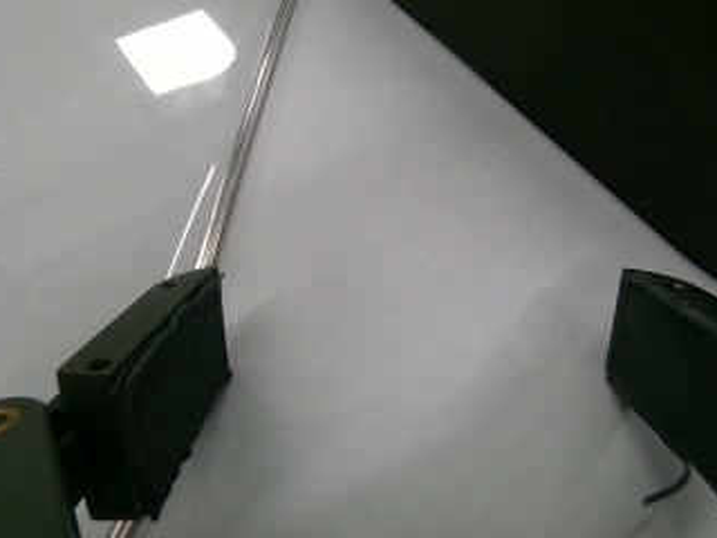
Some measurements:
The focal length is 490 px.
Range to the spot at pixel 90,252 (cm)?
12.0
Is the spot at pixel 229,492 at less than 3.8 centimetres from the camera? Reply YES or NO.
NO
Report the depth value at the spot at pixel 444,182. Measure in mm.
126
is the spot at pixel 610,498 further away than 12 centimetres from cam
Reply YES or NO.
NO
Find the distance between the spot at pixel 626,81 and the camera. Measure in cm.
10.1
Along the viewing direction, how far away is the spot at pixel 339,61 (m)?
0.148
